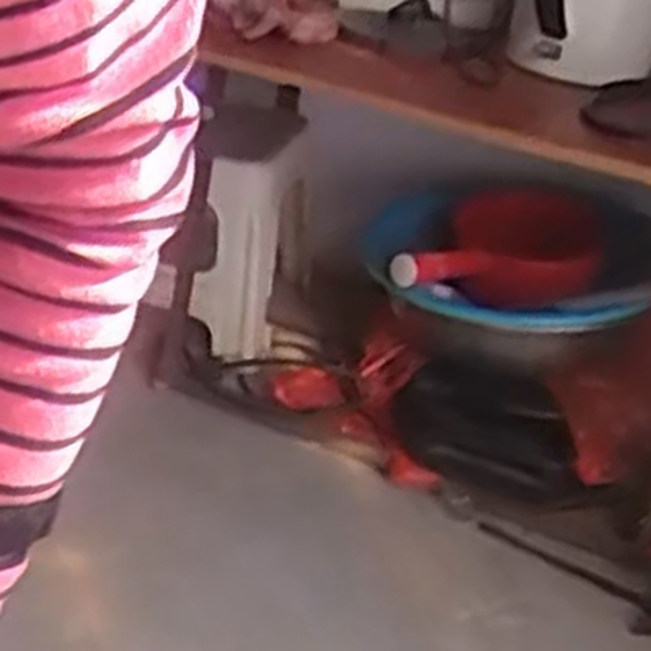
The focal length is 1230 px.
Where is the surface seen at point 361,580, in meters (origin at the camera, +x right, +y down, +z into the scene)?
(0.037, 0.262, 1.266)

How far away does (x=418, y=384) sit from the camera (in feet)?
4.821

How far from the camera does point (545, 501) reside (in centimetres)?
132.6

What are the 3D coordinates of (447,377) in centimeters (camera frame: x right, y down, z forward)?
(14.0, 6.2, 145.9)

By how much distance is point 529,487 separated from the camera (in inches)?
52.46

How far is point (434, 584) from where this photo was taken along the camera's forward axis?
4.166 feet

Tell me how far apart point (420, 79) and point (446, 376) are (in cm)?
33.2

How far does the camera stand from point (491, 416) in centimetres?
139.5

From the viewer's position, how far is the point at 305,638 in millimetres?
1186

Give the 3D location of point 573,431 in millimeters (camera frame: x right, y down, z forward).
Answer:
(260, 115, 1345)

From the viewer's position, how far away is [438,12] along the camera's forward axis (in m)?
1.418

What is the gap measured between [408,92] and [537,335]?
0.991ft

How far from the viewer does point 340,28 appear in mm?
1497

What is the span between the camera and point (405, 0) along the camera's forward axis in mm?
1453
